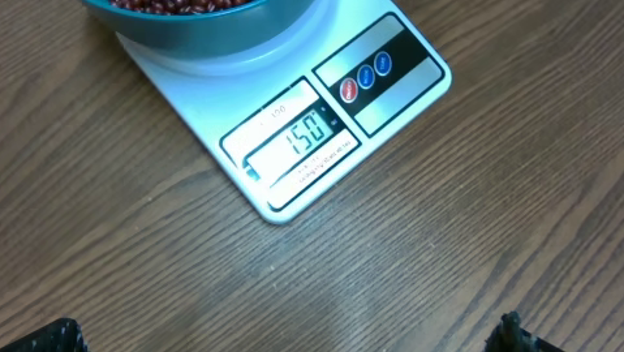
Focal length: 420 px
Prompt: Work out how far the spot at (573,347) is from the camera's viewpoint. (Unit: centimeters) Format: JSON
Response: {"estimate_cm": 24.7}

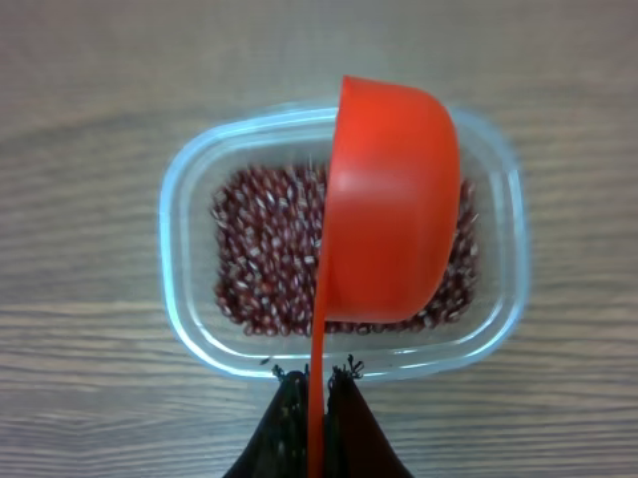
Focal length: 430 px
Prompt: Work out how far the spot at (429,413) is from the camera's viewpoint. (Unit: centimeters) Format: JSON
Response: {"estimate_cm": 25.3}

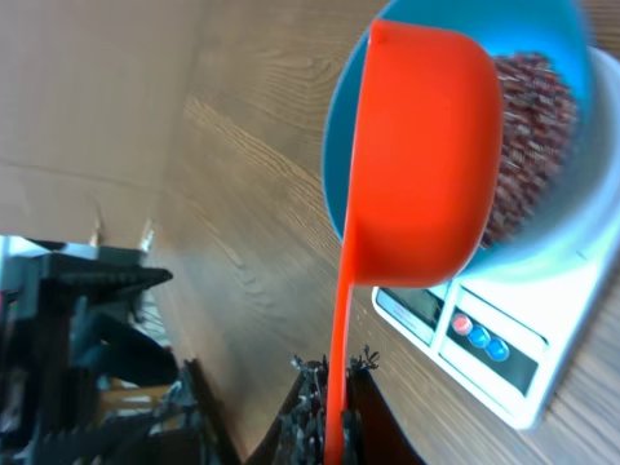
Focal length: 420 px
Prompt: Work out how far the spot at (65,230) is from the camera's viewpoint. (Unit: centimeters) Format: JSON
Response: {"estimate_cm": 93.6}

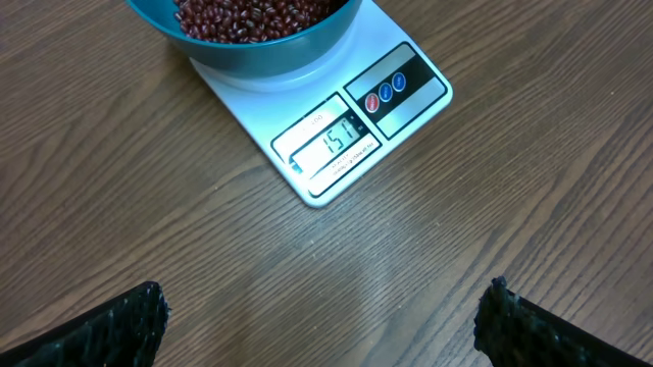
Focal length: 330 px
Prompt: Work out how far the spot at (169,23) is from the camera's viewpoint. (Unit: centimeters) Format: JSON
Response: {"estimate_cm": 23.4}

